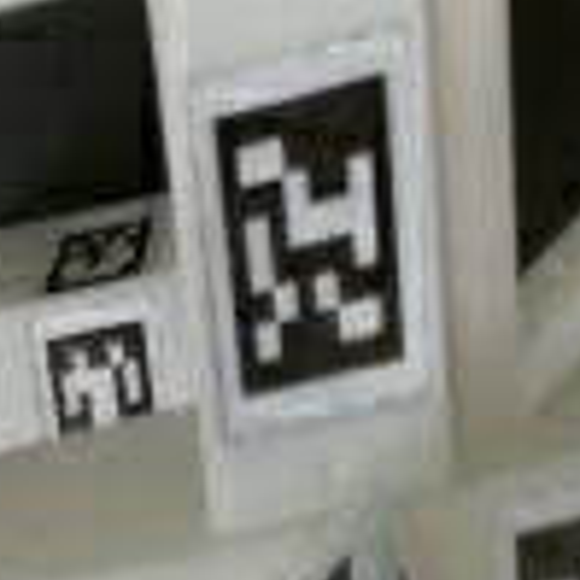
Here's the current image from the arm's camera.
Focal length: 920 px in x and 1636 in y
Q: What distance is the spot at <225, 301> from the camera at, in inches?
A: It's about 4.4 inches away.
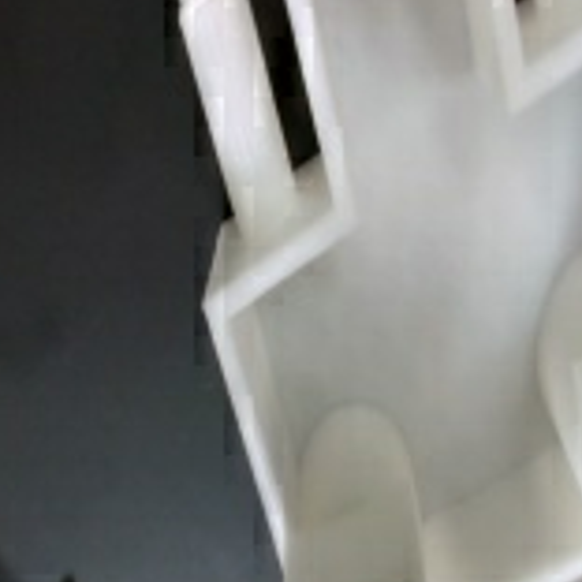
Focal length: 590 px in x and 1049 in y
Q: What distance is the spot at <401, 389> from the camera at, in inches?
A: It's about 6.4 inches away.
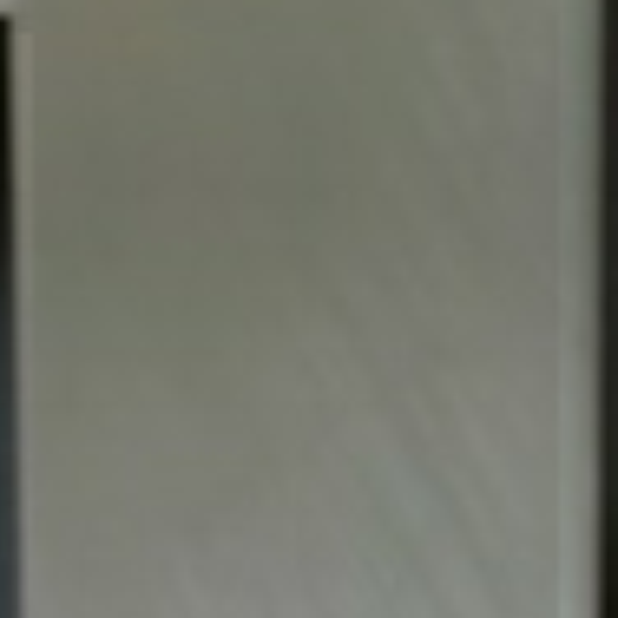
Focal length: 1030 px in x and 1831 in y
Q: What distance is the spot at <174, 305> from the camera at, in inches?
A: It's about 2.2 inches away.
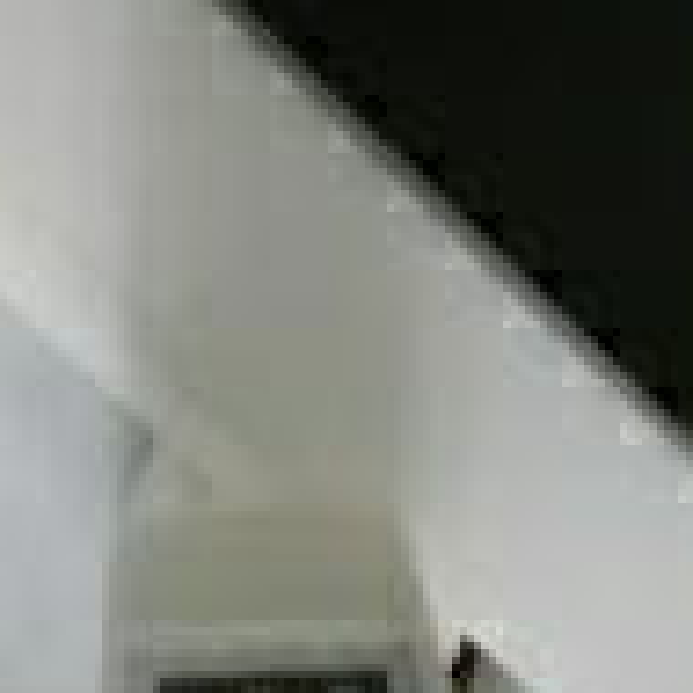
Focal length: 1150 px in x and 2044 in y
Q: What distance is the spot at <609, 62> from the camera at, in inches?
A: It's about 5.8 inches away.
